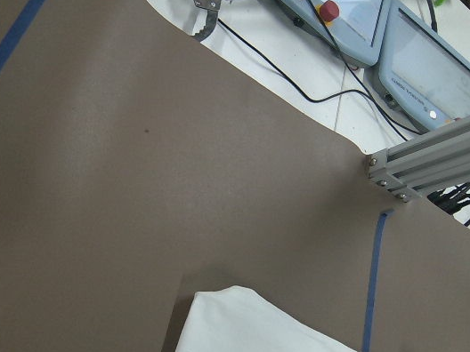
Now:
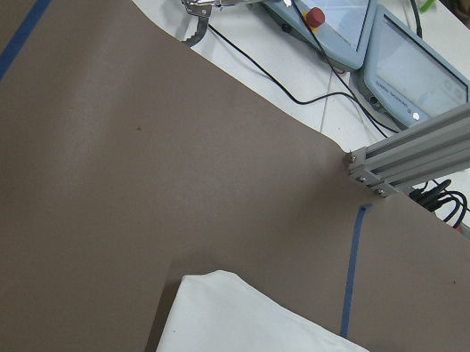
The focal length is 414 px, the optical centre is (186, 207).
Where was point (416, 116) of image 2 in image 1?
[433, 114]
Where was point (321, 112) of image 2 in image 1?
[335, 110]
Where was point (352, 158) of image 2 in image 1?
[373, 161]
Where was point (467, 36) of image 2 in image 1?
out of view
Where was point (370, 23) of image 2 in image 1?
[385, 17]
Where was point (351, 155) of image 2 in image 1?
[371, 157]
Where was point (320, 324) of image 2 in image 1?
[341, 341]
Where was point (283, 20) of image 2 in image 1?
[295, 14]
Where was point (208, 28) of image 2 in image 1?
[217, 22]
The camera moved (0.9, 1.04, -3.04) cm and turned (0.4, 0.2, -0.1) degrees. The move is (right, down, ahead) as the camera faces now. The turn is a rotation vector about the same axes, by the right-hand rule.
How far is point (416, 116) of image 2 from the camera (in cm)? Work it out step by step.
In image 1: (433, 114)
Lens distortion: small
Without the rotation = (433, 114) rotated by (-0.4, -0.2, 0.1) degrees = (431, 118)
Disparity in x = 431 − 416 = 15 px
Pixels from centre = 431 − 186 = 245 px
Depth = (focal length × move right − pixels from centre × move ahead) / disparity = (414 × 0.9 − 245 × (-3.04)) / 15 = (372.6 − (-744.8)) / 15 = 1117.4 / 15 = 74.5 cm
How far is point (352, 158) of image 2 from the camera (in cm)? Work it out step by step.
In image 1: (373, 161)
Lens distortion: small
Without the rotation = (373, 161) rotated by (-0.4, -0.2, 0.1) degrees = (371, 164)
Disparity in x = 371 − 352 = 19 px
Pixels from centre = 371 − 186 = 185 px
Depth = (focal length × move right − pixels from centre × move ahead) / disparity = (414 × 0.9 − 185 × (-3.04)) / 19 = (372.6 − (-562.4)) / 19 = 935 / 19 = 49.2 cm
